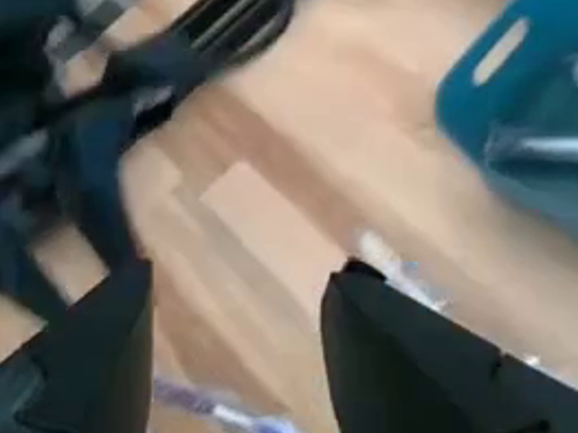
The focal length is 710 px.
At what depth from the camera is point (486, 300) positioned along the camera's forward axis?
0.430 m

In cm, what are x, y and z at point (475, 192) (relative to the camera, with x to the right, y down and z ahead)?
(11.3, -1.6, 46.8)

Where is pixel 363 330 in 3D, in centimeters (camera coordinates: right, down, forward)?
(0.9, 1.4, 9.1)

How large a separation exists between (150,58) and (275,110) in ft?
0.962

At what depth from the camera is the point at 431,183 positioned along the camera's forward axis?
48.4 cm

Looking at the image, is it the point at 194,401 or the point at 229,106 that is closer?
the point at 194,401

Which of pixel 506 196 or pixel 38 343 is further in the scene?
pixel 506 196

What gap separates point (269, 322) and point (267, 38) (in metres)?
0.260

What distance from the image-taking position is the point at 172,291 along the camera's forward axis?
0.521m

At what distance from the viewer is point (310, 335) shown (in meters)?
0.460

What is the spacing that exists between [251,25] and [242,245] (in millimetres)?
224

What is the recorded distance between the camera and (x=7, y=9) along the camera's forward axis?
217mm

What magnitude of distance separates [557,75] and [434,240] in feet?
0.422

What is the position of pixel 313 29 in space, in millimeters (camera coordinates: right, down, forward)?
(19, -159, 609)

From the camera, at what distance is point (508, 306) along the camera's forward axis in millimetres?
423

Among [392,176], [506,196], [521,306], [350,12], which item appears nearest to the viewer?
[521,306]

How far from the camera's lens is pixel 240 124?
58.4cm

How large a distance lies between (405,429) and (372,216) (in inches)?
16.14

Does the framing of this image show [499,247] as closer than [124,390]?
No

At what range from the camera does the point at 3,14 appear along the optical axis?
0.216 m

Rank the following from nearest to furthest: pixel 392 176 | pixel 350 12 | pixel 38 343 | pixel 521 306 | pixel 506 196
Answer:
pixel 38 343, pixel 521 306, pixel 506 196, pixel 392 176, pixel 350 12

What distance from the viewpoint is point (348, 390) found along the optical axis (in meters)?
0.097

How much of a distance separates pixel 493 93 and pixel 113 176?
0.863 ft
